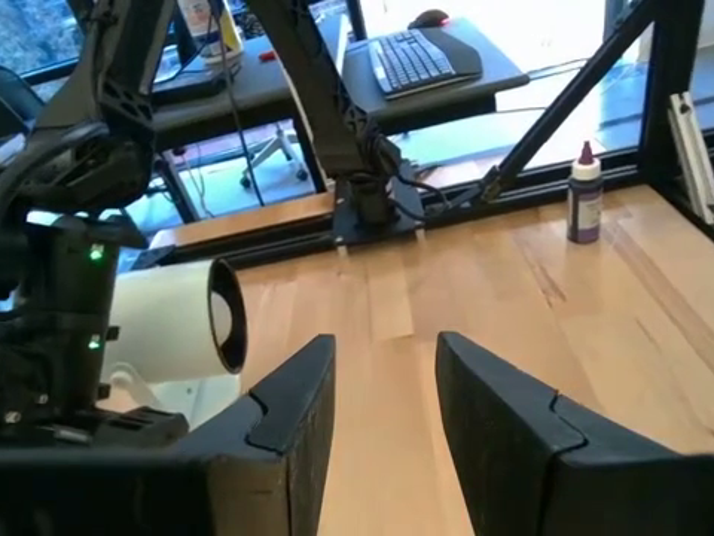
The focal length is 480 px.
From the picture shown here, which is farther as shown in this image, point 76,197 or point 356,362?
point 356,362

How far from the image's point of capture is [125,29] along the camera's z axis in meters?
0.310

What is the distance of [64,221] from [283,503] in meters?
0.282

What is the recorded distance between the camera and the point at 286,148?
10.073 ft

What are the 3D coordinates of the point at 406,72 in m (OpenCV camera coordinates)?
(0.096, -0.379, 0.939)

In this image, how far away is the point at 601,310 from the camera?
48.0 cm

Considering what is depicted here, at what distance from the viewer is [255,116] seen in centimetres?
88.3

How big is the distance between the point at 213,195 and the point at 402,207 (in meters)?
2.374

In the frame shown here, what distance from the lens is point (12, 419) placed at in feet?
0.769

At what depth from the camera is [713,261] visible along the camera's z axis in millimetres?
496

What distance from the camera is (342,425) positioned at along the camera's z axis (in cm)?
44.5

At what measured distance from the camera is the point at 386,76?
0.944 meters

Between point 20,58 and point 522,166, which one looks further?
point 20,58

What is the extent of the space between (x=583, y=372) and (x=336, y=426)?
22.7 centimetres

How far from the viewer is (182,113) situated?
35.26 inches

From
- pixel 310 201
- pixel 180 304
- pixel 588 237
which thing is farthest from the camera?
pixel 310 201

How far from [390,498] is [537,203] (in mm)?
428

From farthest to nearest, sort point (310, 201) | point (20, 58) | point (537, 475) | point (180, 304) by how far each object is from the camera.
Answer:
1. point (20, 58)
2. point (310, 201)
3. point (180, 304)
4. point (537, 475)

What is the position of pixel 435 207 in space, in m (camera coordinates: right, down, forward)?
(0.106, -0.082, 0.659)

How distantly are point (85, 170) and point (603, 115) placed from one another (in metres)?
2.867

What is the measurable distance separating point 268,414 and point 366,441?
38.3cm

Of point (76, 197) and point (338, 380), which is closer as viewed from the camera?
point (76, 197)

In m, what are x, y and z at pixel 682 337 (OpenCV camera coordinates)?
(0.291, 0.062, 0.434)
